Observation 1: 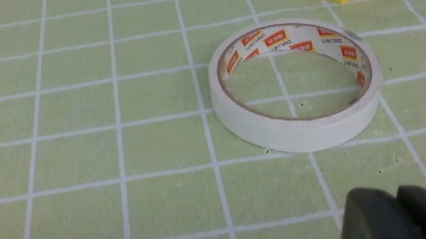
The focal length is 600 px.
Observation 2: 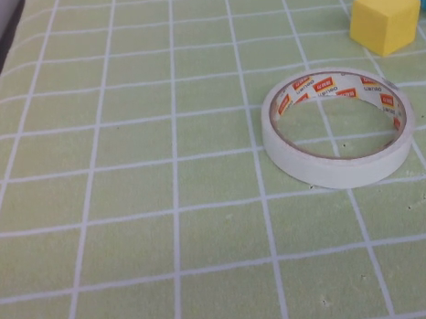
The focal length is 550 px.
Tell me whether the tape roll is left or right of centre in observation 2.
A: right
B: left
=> A
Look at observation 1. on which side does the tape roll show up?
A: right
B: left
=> A
